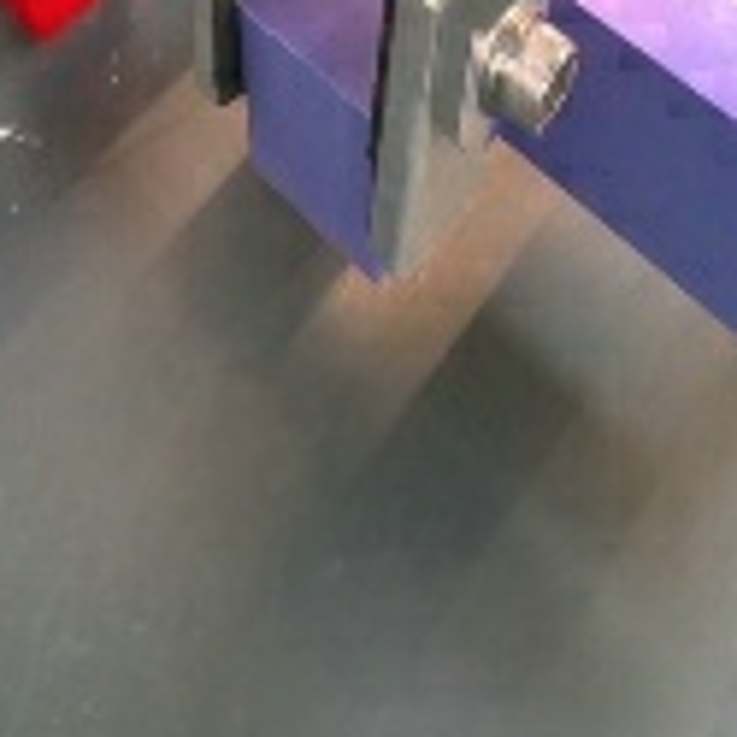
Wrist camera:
Q1. Is the point at <191, 185> further back in the scene than the point at <191, 474>?
A1. yes

Q2. Could you tell me how far apart the point at <580, 333> and the point at <533, 474> really are (cm)?
A2. 3.0 centimetres

Q3. What's the distance to the point at <639, 574> from the camera position (cm)?
A3. 19.4 centimetres

